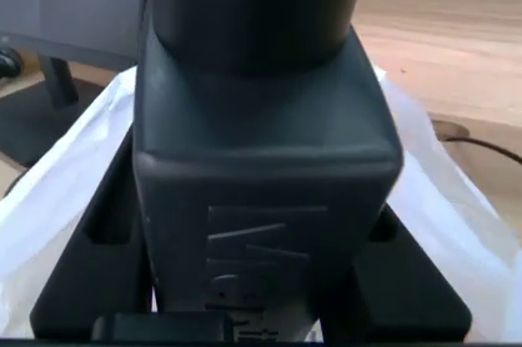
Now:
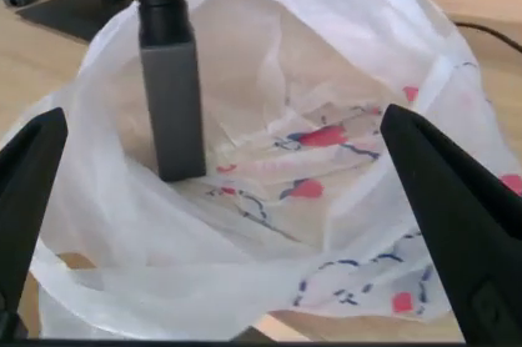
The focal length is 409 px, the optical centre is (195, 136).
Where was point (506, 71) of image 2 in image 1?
out of view
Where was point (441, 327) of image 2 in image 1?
out of view
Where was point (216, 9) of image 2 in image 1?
hidden
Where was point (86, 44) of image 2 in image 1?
[19, 169]
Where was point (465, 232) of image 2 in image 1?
on the gripper
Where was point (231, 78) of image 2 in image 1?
hidden
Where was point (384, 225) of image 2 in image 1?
out of view
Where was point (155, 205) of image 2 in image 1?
out of view
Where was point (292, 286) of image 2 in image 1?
out of view
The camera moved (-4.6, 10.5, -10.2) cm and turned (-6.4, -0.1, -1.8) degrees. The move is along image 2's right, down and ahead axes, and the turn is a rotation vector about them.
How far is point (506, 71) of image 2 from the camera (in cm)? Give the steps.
Match in image 1: out of view, so can't triangulate
Estimated depth ≈ 40.8 cm
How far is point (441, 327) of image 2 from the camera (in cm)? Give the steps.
Match in image 1: out of view, so can't triangulate
Estimated depth ≈ 19.4 cm
